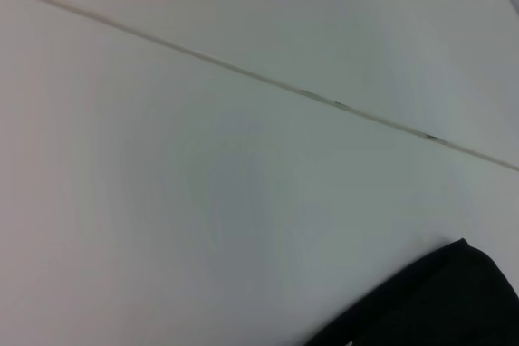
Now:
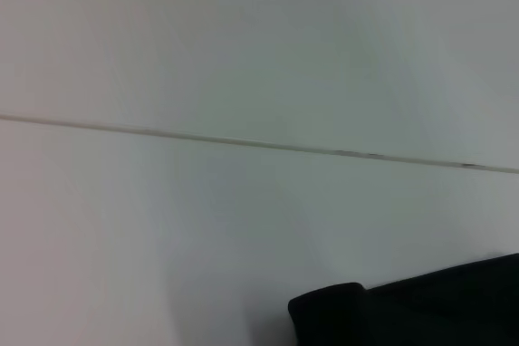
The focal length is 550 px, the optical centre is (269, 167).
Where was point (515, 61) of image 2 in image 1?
[490, 52]
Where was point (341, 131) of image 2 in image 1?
[310, 73]
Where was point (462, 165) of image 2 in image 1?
[426, 136]
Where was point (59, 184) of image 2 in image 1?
out of view
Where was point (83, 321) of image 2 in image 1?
out of view
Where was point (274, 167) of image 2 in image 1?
[233, 90]
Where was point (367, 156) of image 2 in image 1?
[333, 104]
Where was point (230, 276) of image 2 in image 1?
[164, 191]
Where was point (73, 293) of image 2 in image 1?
out of view
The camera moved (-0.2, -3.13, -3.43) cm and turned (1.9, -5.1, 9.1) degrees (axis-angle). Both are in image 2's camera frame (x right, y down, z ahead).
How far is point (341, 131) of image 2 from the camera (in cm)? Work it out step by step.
Match in image 1: (310, 73)
Lens distortion: small
Corrected for the turn = (310, 73) rotated by (-1.9, 5.1, -9.1) degrees = (345, 82)
Shift in y = 82 − 131 = -49 px
Pixels from centre = 82 − 167 = -85 px
Depth = (focal length × move down − pixels from centre × move ahead) / shift = (550 × (-3.13) − (-85) × (-3.43)) / (-49) = (-1721.5 − 291.55) / (-49) = -2013.05 / (-49) = 41.1 cm
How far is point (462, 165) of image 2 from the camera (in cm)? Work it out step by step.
Match in image 1: (426, 136)
Lens distortion: small
Corrected for the turn = (426, 136) rotated by (-1.9, 5.1, -9.1) degrees = (474, 125)
Shift in y = 125 − 165 = -40 px
Pixels from centre = 125 − 167 = -42 px
Depth = (focal length × move down − pixels from centre × move ahead) / shift = (550 × (-3.13) − (-42) × (-3.43)) / (-40) = (-1721.5 − 144.06) / (-40) = -1865.56 / (-40) = 46.6 cm
